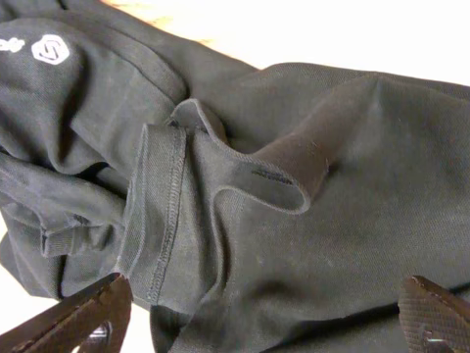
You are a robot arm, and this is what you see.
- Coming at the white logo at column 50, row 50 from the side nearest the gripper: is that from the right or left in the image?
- right
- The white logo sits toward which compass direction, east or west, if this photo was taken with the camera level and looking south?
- east
